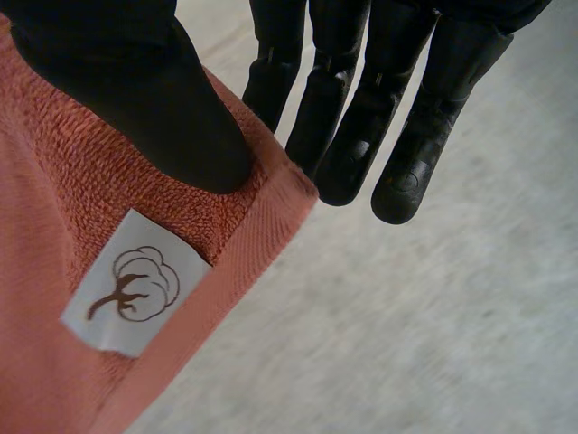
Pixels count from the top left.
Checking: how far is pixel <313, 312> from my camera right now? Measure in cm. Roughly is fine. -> 59 cm
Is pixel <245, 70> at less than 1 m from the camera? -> yes
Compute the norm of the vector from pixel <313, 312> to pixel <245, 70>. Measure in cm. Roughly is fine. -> 47 cm
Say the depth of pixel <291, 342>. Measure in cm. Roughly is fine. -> 57 cm
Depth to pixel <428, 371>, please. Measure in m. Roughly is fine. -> 0.60 m
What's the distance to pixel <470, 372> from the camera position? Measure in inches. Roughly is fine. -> 24 in
